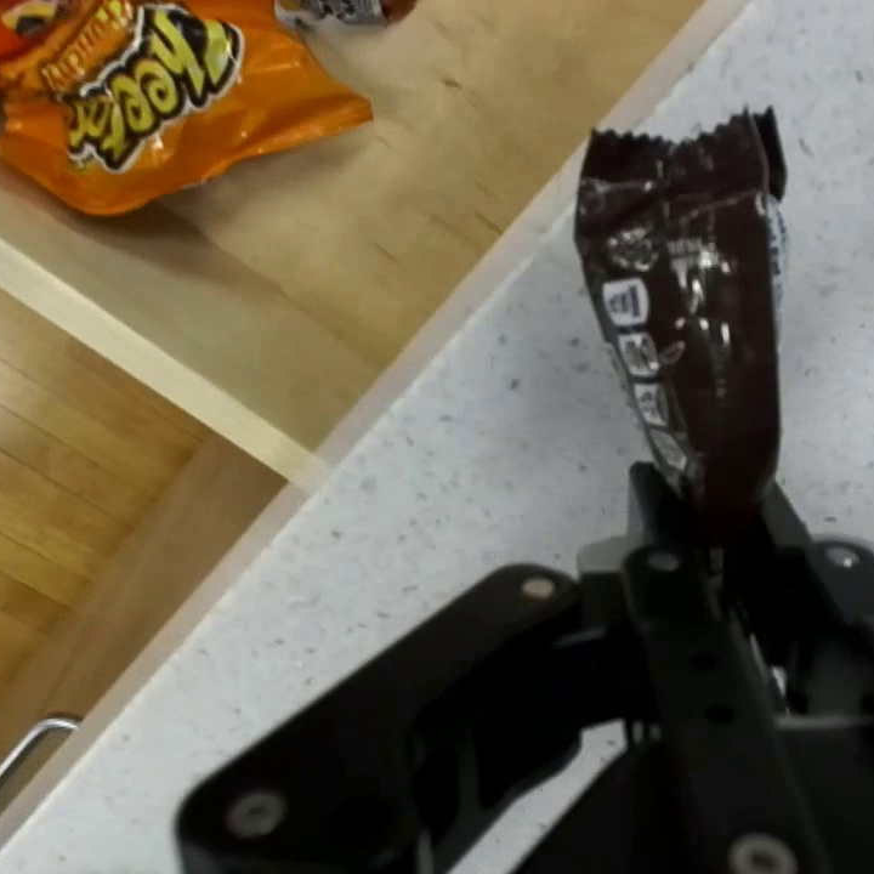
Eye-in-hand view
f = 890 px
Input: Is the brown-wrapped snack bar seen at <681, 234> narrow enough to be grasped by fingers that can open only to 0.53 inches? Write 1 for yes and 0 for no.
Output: 0
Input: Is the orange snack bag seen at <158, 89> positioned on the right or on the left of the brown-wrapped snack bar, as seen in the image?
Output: left
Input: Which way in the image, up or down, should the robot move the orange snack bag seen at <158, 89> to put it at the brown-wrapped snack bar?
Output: down
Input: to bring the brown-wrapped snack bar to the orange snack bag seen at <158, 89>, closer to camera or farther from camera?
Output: farther
